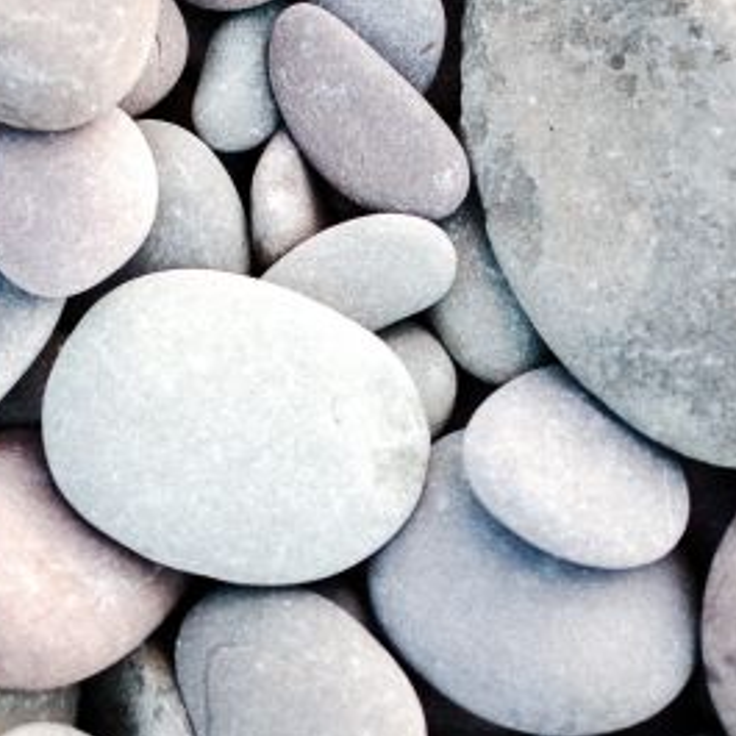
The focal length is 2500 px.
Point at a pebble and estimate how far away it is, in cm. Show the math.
Location: (223, 429)
Endpoints: (51, 379), (423, 479)
Apparent size = √((423 - 51)² + (479 - 379)²) = 385 px
Actual size ≈ 6.0 cm
Distance = focal length · actual size / apparent size = 2500 · 6.0 / 385 = 39.0 cm
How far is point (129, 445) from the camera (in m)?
0.39
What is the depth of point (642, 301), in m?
0.39
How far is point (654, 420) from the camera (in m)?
0.39
